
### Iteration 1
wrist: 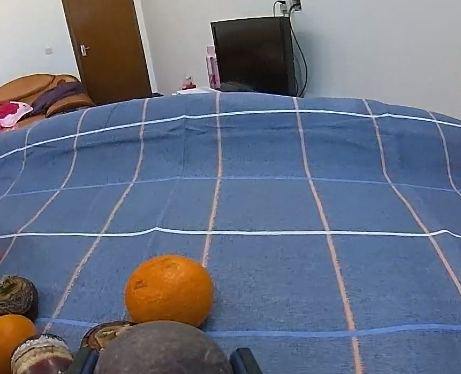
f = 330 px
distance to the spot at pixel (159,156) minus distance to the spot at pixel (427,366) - 223 millimeters
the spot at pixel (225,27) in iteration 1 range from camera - 1837 millimeters

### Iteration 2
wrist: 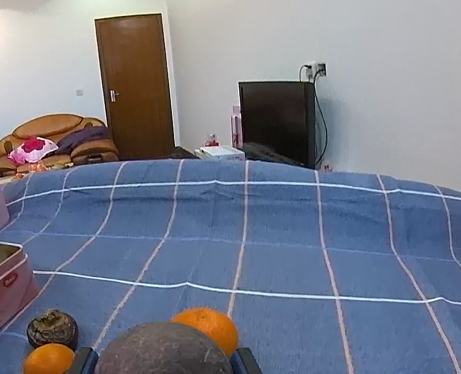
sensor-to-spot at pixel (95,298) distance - 248 millimeters
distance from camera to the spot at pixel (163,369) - 80 millimeters
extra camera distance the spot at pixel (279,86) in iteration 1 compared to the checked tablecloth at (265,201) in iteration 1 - 1338 millimeters
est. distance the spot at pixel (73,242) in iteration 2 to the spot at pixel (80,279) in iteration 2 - 93 millimeters
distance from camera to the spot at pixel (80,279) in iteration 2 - 274 millimeters
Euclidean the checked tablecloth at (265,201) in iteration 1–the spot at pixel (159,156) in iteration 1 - 137 millimeters
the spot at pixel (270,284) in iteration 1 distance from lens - 192 millimeters
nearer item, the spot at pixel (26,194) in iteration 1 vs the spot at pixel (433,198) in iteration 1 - the spot at pixel (433,198) in iteration 1
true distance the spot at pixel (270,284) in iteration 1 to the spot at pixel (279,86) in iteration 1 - 1553 millimeters
